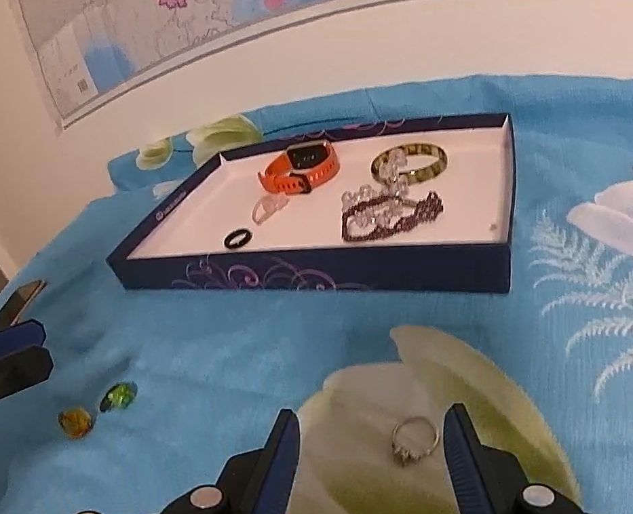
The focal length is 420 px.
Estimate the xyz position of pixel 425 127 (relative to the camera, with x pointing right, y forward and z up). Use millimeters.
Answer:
(90, 340, 114)

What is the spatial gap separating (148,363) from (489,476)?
0.715 ft

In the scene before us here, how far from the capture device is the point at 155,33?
1.581 feet

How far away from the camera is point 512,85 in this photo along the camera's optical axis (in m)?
0.35

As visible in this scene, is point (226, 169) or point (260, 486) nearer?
point (260, 486)

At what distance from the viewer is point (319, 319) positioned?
0.22 meters

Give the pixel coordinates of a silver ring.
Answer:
(415,441)

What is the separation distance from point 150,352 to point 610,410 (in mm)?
253

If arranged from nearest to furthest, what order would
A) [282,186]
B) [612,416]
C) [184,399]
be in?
1. [612,416]
2. [184,399]
3. [282,186]

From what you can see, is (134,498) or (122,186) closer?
(134,498)

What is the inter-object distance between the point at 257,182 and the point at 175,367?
225mm

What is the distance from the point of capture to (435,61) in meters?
0.39

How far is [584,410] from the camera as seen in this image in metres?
0.13

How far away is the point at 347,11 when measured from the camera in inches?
15.23

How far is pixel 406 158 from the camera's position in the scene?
1.134ft

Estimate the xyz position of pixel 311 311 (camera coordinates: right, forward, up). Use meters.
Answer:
(-0.003, 0.227, -0.030)

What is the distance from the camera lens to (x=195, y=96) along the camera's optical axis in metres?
0.53

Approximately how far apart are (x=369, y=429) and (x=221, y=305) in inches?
5.46
